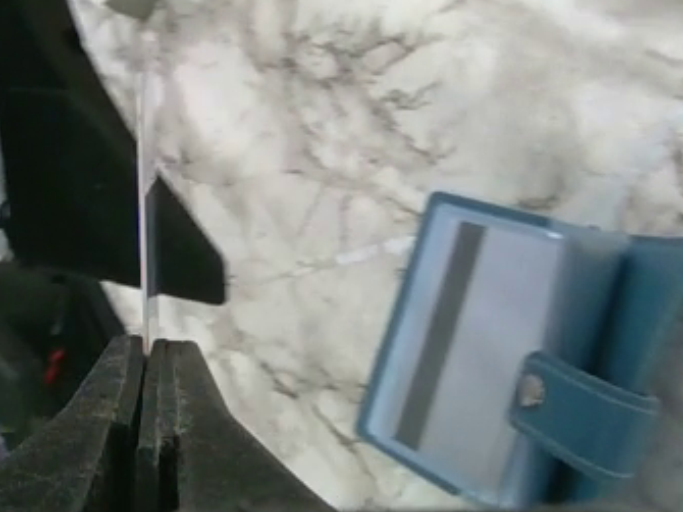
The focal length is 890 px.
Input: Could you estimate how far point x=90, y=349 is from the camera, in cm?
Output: 52.6 centimetres
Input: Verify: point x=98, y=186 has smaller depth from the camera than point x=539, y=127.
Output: Yep
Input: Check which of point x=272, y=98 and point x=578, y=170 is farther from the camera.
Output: Point x=272, y=98
